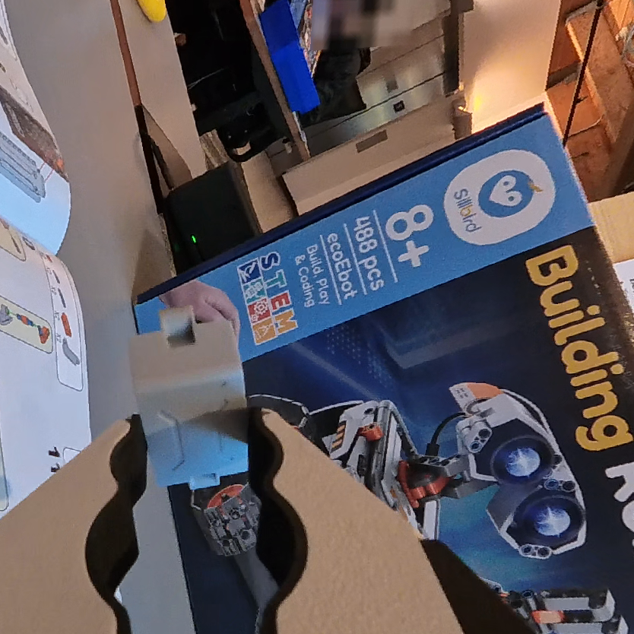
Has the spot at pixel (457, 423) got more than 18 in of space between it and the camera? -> no
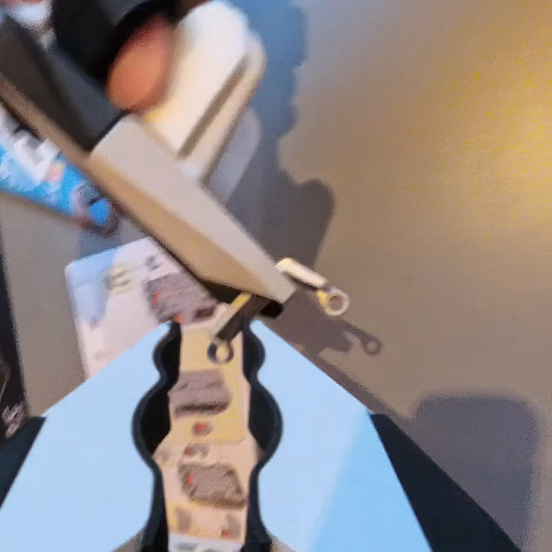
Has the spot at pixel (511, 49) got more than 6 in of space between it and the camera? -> yes
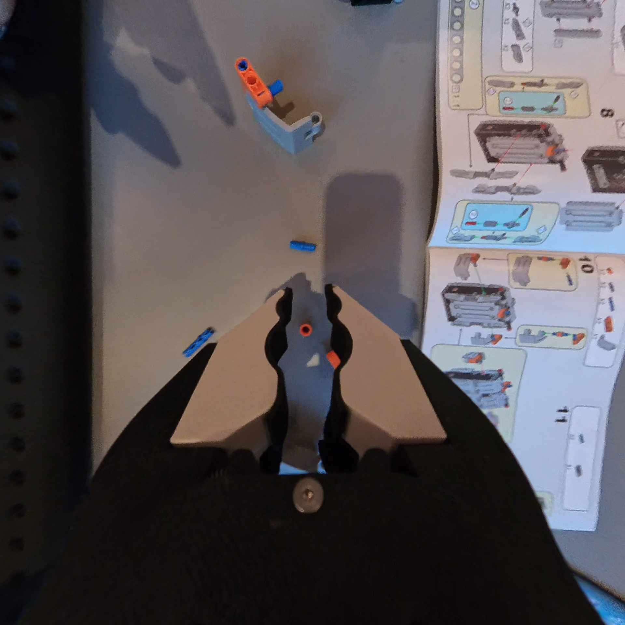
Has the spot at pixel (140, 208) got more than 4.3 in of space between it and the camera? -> yes
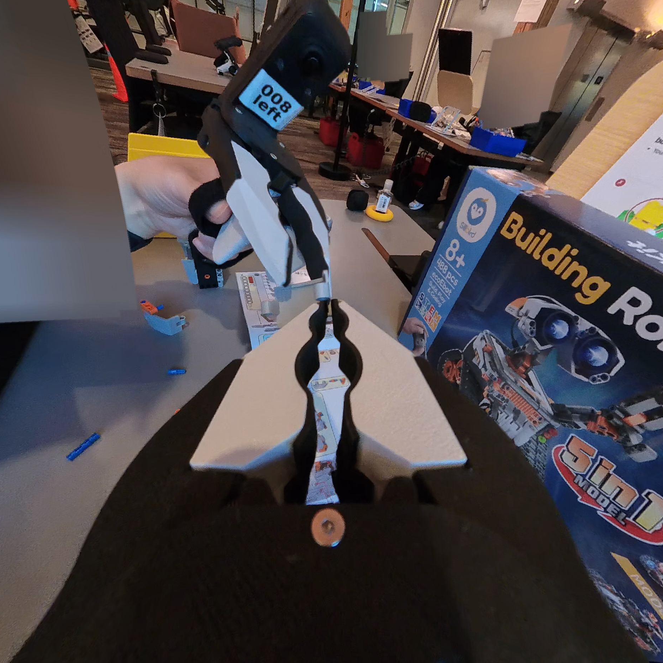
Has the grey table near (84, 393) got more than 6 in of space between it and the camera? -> yes
